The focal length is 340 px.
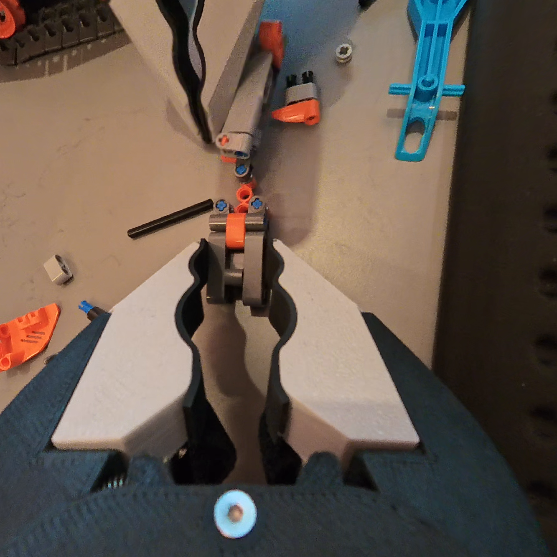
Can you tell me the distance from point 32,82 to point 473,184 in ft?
0.83

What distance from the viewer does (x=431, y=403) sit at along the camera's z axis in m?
0.07

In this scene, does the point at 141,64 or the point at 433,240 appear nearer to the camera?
the point at 433,240

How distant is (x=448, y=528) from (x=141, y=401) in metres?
0.06

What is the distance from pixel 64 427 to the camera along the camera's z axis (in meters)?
0.06

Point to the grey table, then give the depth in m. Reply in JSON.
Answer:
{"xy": [80, 161], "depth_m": 0.182}

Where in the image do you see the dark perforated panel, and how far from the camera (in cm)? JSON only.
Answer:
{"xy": [553, 226], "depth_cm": 12.4}

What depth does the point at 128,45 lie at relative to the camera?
0.19 meters

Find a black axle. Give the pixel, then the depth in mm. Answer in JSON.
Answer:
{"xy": [171, 219], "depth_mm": 162}

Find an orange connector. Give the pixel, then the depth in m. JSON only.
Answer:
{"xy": [245, 194], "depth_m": 0.159}

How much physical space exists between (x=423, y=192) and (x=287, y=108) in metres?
0.07

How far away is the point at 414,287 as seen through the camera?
0.15 meters

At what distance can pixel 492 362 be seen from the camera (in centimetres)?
12.0

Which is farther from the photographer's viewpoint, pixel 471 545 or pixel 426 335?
pixel 426 335

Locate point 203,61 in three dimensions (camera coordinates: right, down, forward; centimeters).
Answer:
(-3.1, -8.8, 13.3)

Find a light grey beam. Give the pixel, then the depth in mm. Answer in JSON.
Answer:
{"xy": [243, 105], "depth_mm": 147}

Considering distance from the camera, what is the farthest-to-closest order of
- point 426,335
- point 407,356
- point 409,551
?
point 426,335 → point 407,356 → point 409,551

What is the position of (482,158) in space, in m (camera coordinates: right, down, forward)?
(0.076, -0.045, 0.138)

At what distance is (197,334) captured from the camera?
15.3 cm

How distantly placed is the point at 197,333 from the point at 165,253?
0.142 ft

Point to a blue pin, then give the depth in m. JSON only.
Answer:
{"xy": [243, 169], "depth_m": 0.153}

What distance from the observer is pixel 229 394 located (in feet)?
0.48

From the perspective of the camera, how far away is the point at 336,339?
8.7 centimetres
